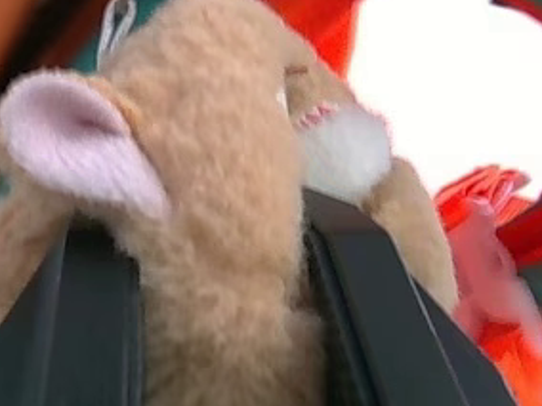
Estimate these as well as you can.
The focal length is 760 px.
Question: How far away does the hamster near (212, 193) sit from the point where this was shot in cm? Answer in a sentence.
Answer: The camera is 7.5 centimetres from the hamster near (212, 193).

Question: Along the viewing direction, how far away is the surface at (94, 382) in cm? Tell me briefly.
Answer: Estimated at 6.0 centimetres.

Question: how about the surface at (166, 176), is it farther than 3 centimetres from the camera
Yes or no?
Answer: yes

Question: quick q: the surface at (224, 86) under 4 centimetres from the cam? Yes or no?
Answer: no

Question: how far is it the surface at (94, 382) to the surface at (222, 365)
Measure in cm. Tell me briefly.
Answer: Looks like 1.4 centimetres.

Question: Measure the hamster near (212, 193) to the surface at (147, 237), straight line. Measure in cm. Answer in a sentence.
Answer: The distance is about 0.8 centimetres.

